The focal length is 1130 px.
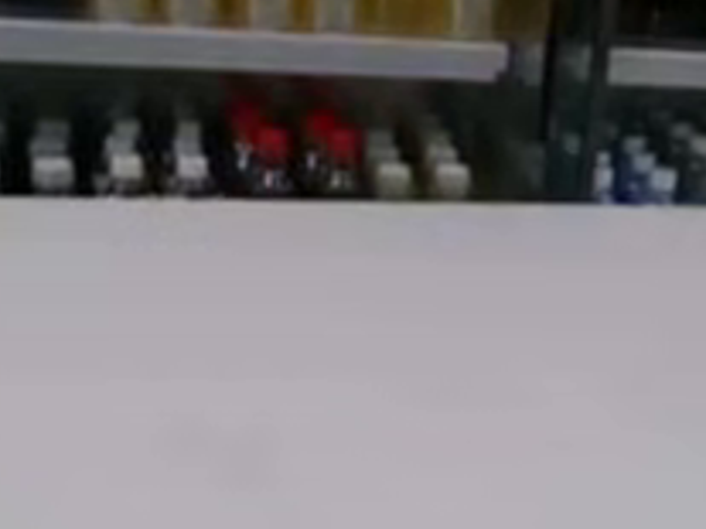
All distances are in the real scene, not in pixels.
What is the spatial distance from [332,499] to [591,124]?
0.943 m

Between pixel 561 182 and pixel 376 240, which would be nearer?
pixel 376 240

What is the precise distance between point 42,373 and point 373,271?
0.474ft

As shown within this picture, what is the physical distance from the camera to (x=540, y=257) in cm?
50.1

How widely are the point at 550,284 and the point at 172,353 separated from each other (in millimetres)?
164

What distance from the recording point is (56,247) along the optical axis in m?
0.477

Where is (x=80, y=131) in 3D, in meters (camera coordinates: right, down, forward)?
(-0.299, -0.146, 1.357)

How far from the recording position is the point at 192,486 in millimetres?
331

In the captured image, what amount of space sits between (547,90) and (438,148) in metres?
0.189

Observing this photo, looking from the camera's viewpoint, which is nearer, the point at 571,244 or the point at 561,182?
the point at 571,244

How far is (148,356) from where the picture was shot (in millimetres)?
400

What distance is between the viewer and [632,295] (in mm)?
468

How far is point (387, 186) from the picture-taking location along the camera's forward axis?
4.245ft

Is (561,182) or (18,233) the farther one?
(561,182)

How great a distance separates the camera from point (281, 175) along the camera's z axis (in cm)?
126.8

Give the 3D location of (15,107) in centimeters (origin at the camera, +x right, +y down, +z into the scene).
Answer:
(-37.3, -17.4, 137.5)

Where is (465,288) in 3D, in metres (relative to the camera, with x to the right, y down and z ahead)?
(0.048, 0.010, 0.466)

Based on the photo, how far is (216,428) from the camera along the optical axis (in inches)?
14.13

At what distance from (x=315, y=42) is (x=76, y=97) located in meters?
0.357

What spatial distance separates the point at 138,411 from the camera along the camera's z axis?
36.7 centimetres

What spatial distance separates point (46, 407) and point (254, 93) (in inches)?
40.83
